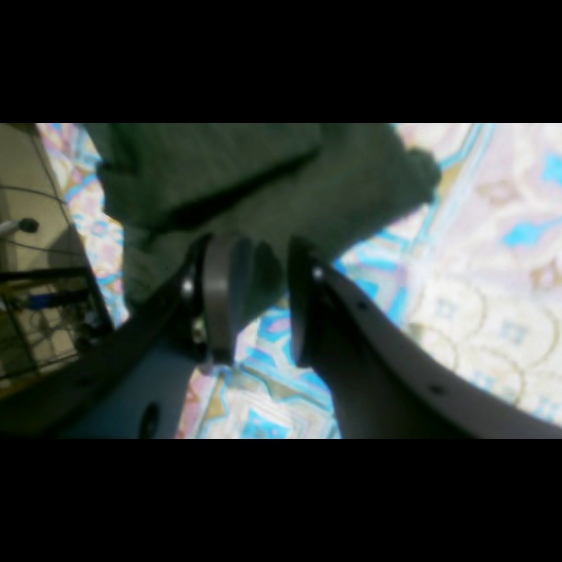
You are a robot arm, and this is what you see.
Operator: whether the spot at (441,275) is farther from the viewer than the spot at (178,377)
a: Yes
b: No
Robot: a
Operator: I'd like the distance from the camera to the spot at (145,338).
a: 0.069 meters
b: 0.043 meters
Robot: a
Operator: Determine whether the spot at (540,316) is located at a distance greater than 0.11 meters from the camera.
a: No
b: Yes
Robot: b
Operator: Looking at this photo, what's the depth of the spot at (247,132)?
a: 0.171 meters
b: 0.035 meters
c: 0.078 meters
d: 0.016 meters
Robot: a
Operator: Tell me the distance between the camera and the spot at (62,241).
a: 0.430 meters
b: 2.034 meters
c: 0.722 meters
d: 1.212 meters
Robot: d
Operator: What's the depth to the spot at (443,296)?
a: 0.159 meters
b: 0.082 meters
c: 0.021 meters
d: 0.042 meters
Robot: a
